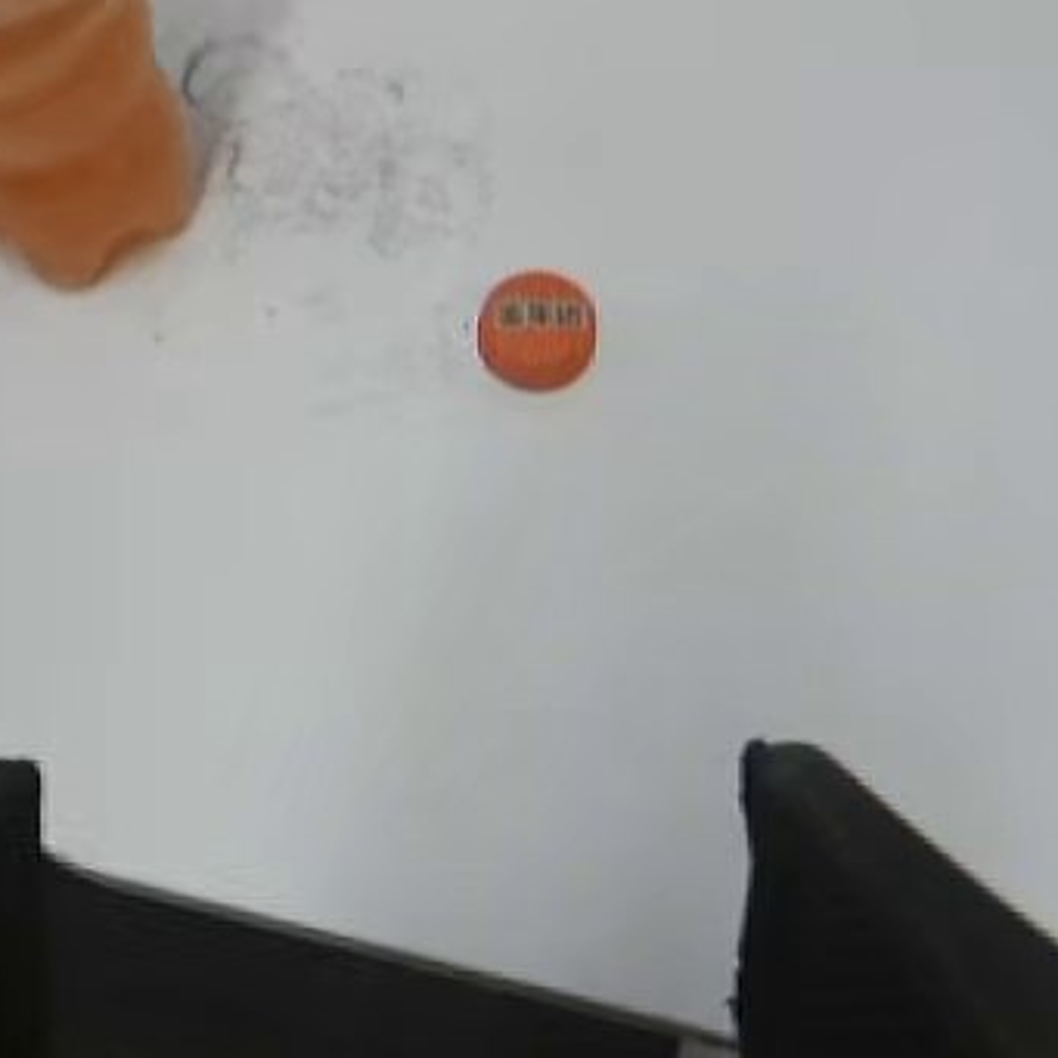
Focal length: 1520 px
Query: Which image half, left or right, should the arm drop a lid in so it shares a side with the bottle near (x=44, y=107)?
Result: left
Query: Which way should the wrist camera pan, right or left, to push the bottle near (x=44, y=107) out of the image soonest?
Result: right
